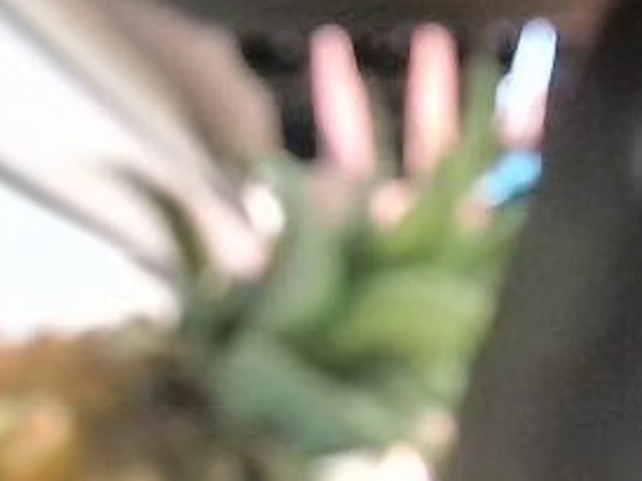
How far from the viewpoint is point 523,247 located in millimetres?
63

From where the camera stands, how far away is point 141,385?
0.136m

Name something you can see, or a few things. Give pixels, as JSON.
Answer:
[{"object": "leaves", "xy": [345, 322]}]

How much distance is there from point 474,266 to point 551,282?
0.096m

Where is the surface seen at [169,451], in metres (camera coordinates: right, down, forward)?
(-0.025, 0.037, 0.129)

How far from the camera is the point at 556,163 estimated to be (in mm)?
58

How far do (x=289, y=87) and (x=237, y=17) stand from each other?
2.44 inches

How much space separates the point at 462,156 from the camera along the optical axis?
15.3 cm

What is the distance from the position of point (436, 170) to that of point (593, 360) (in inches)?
3.97

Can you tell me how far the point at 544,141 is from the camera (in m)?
0.061

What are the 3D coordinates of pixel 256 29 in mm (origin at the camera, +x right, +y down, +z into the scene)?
(-6, -21, 74)

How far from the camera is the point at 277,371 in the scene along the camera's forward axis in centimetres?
14.3

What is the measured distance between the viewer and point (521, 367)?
0.065 metres

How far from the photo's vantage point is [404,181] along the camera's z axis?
15.6 centimetres
